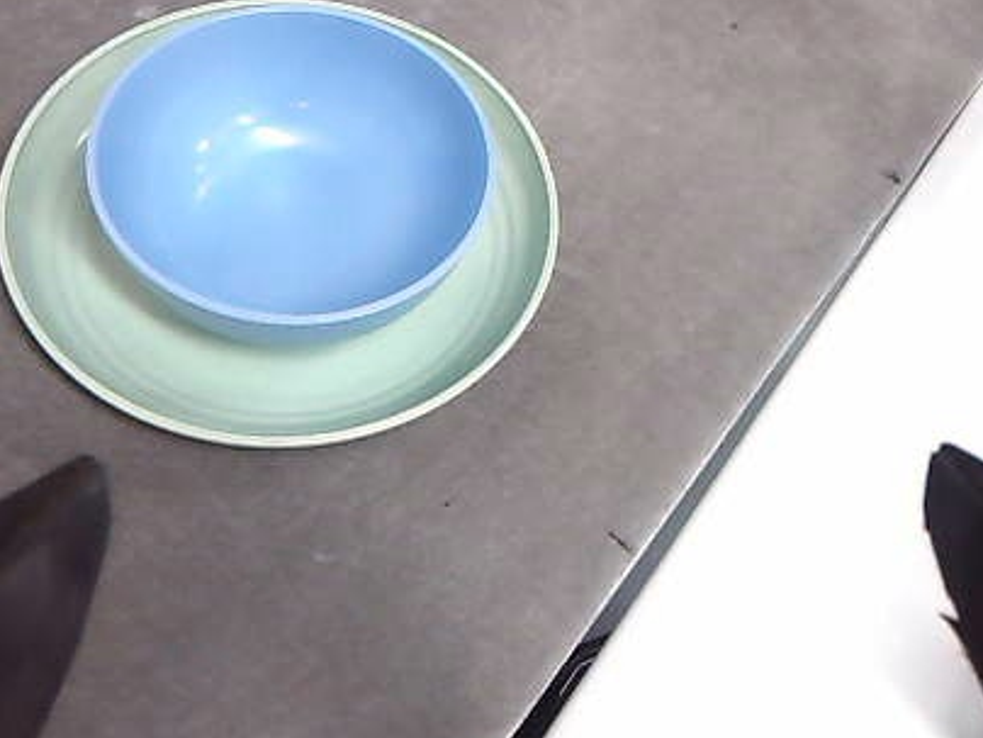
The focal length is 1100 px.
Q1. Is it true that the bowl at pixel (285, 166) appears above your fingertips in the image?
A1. Yes.

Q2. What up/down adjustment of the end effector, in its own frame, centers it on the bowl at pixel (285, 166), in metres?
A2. The TCP, moving up or down in the gripper's own frame to center on the bowl at pixel (285, 166), needs to go 0.064 metres down.

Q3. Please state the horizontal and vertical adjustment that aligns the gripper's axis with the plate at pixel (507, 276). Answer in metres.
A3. It's 0.007 metres to the left and 0.099 metres down in the gripper's frame.

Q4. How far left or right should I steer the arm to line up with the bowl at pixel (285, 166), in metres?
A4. That's 0.095 metres to the left.

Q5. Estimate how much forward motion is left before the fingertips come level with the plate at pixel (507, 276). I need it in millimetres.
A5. Roughly 282 millimetres.

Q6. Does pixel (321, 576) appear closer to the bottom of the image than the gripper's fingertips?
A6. Yes.

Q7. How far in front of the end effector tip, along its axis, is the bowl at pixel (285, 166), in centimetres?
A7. Looks like 31.2 centimetres.

